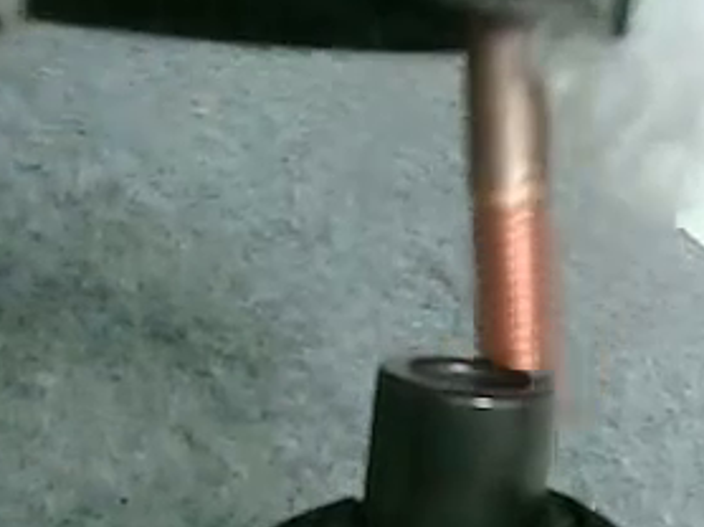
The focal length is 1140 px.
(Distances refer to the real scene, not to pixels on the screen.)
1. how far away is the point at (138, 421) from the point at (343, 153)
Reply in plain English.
Best guess: 19.9 cm.
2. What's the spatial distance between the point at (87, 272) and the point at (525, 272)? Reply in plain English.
Looks like 23.4 cm.
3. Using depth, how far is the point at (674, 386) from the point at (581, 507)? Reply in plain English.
I'd say 32.0 cm.
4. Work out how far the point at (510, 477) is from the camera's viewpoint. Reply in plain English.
The point at (510, 477) sits about 11.3 cm away.
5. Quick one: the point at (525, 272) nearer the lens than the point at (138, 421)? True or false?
True.
